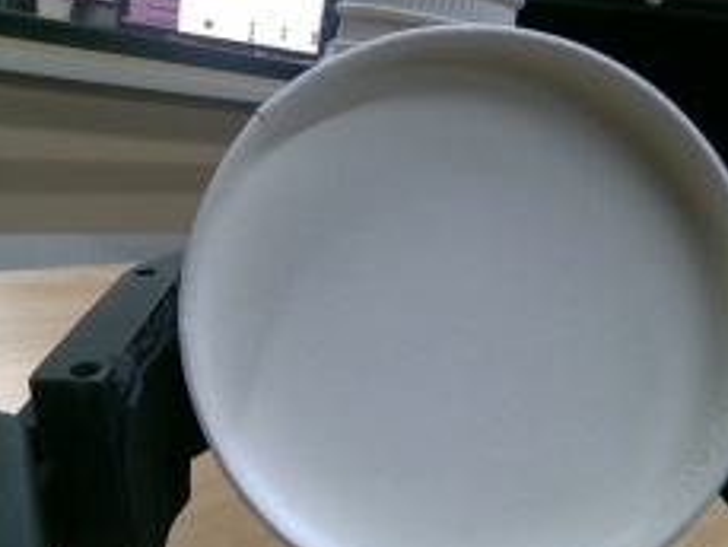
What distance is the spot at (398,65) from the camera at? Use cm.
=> 7.8
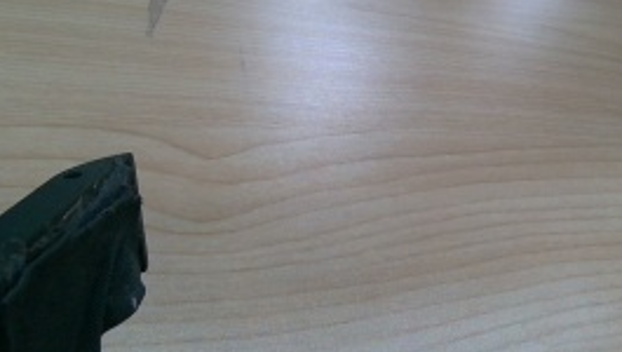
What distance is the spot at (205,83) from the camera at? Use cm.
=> 19.0
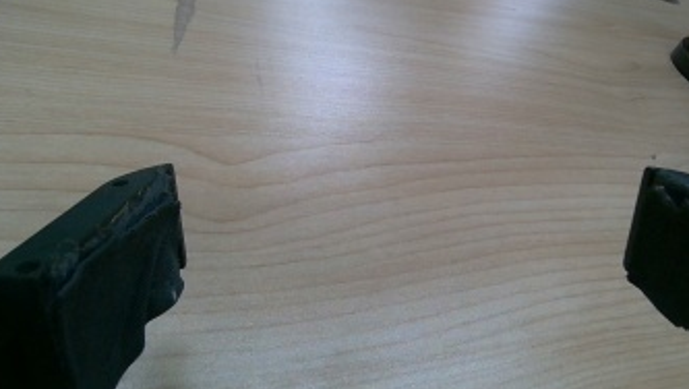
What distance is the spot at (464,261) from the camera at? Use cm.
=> 15.4
